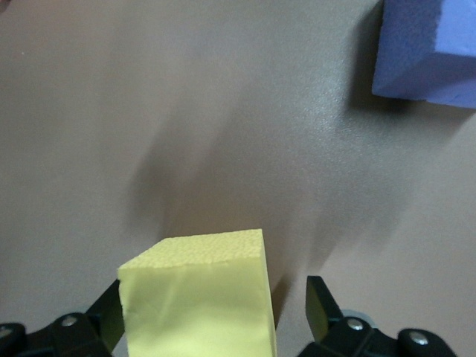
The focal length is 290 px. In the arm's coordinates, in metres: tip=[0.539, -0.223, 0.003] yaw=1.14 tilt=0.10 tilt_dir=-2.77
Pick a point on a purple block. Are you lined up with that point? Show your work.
Purple block: at (427, 44)
Where the gripper would land: (222, 290)
Gap right in the picture ≈ 0.088 m
Gap up in the picture ≈ 0.114 m
Picture right, in the arm's axes = (cos(yaw), sin(yaw)) = (cos(1.14), sin(1.14)) = (0.418, 0.909)
Picture up, in the arm's axes = (-sin(yaw), cos(yaw)) = (-0.909, 0.418)
Move = gap right × picture right + gap up × picture up = 0.088 × (0.418, 0.909) + 0.114 × (-0.909, 0.418) = (-0.067, 0.128) m
Goal = tip + move = (0.539, -0.223) + (-0.067, 0.128) = (0.472, -0.095) m
Length of the move = √((-0.067)² + 0.128²) = 0.144 m
Lined up (within 0.02 m)? 0.144 ≥ 0.02, so no
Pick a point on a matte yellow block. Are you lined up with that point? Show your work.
Matte yellow block: at (195, 297)
Where the gripper would land: (222, 290)
Gap right in the picture ≈ -0.003 m
Gap up in the picture ≈ 0.017 m, after correcting for the viewing angle (in raw pixels, the point is below the landing spot)
Picture right, in the arm's axes = (cos(yaw), sin(yaw)) = (cos(1.14), sin(1.14)) = (0.418, 0.909)
Picture up, in the arm's axes = (-sin(yaw), cos(yaw)) = (-0.909, 0.418)
Move = gap right × picture right + gap up × picture up = -0.003 × (0.418, 0.909) + 0.017 × (-0.909, 0.418) = (-0.017, 0.004) m
Goal = tip + move = (0.539, -0.223) + (-0.017, 0.004) = (0.522, -0.219) m
Length of the move = √((-0.017)² + 0.004²) = 0.017 m
Lined up (within 0.02 m)? 0.017 < 0.02, so yes
